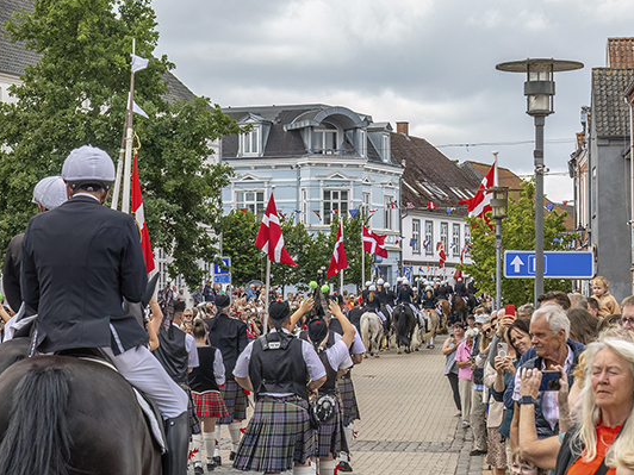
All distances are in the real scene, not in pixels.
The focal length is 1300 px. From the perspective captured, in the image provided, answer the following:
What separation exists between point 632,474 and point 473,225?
34.8m

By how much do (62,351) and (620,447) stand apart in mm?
2883

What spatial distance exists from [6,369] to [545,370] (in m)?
2.86

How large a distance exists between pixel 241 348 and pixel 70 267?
11.4 metres

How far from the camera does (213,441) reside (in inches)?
624

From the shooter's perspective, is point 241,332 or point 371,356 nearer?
point 241,332

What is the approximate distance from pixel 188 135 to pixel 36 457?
31.4 m

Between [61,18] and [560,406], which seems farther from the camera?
[61,18]

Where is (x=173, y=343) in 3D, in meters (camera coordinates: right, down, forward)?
(-1.67, 1.23, 14.98)

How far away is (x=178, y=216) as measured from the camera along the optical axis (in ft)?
122

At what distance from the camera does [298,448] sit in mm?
11737

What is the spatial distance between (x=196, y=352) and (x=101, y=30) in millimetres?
22078

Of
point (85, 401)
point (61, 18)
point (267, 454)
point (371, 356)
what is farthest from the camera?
point (371, 356)

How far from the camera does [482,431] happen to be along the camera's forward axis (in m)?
17.2

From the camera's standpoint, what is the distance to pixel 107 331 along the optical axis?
6.24m

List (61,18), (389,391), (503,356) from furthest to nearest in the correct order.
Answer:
(61,18), (389,391), (503,356)

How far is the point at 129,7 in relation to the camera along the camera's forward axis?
36211 millimetres

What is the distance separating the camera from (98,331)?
6.20 meters

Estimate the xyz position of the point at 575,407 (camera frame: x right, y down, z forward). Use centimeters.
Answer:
(104, 69, 533)

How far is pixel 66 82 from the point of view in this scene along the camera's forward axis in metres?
36.2

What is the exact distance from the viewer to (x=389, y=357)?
4268 cm

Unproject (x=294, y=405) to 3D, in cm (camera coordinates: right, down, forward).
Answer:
(-20, 152, 1177)

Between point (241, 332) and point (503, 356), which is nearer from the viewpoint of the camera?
point (503, 356)
